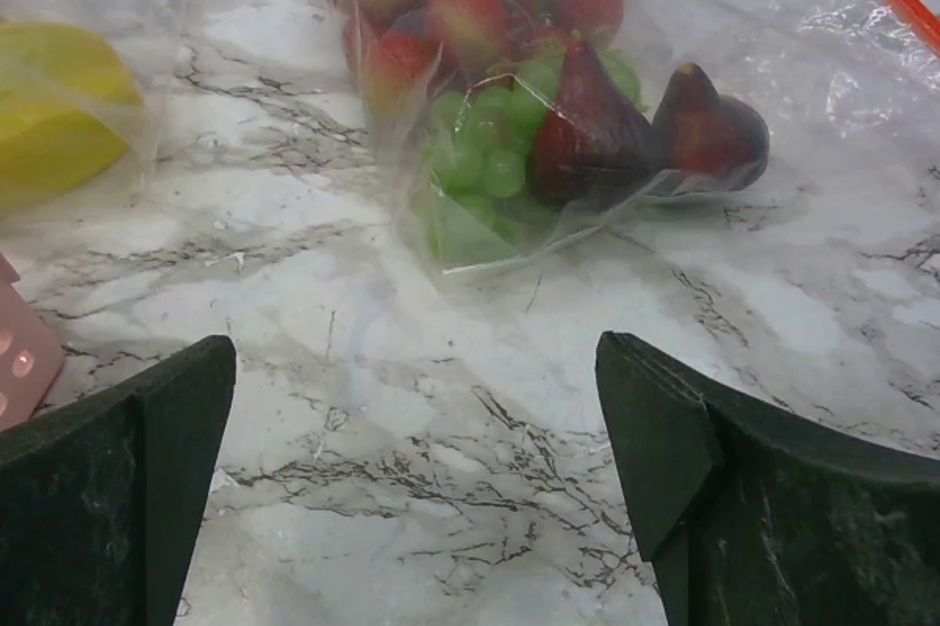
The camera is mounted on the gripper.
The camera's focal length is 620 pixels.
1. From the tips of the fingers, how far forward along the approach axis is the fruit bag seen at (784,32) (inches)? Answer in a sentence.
Looking down the gripper's axis, the fingertips are behind the fruit bag seen at (784,32) by 7.0 in.
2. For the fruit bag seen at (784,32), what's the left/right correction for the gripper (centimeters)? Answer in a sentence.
The lateral move that lines the hand up with the fruit bag seen at (784,32) is 16.6 cm right.
